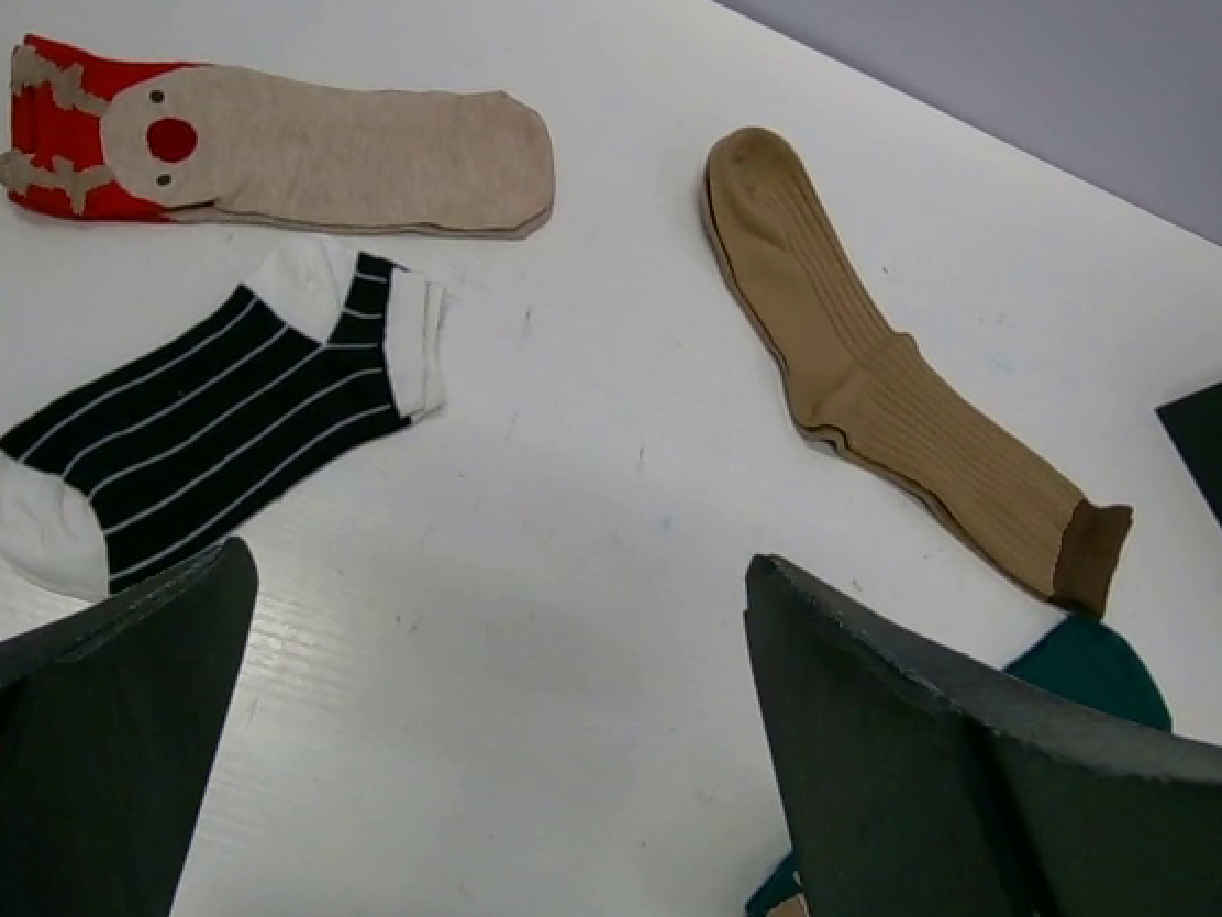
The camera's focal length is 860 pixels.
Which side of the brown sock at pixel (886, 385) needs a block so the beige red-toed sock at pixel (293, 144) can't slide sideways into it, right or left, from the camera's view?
Left.

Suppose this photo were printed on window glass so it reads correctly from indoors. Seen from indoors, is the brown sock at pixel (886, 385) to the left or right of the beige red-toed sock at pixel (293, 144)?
Right.

